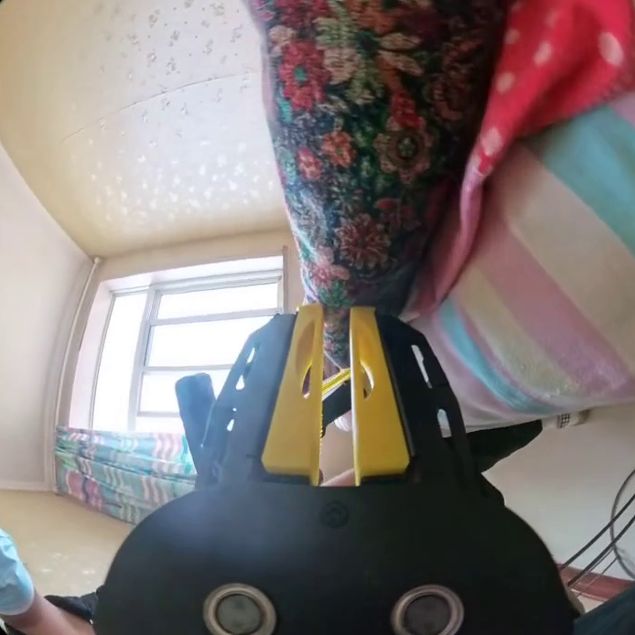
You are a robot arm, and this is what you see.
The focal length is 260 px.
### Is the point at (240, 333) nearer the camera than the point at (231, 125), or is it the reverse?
the point at (231, 125)

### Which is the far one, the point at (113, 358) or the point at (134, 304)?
the point at (134, 304)

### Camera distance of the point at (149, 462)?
4.5 feet

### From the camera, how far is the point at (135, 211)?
6.3 feet

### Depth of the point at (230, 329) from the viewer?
7.3 feet

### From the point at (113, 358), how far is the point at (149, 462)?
4.1 feet

